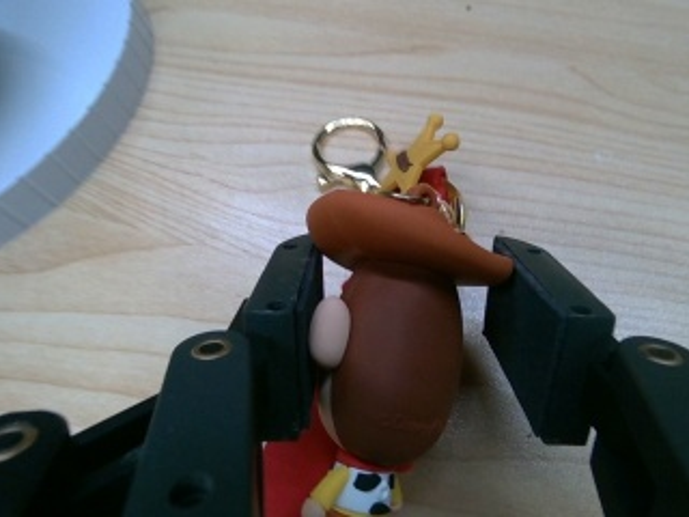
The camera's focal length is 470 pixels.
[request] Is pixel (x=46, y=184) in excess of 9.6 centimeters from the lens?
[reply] yes
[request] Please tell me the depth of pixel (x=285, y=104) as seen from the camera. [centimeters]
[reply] 16.1 centimeters
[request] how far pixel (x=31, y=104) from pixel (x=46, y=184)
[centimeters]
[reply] 3.0 centimeters
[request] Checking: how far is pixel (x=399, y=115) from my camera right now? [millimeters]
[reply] 153 millimeters
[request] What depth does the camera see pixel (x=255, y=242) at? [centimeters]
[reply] 13.9 centimeters
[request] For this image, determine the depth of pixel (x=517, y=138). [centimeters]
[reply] 14.3 centimeters
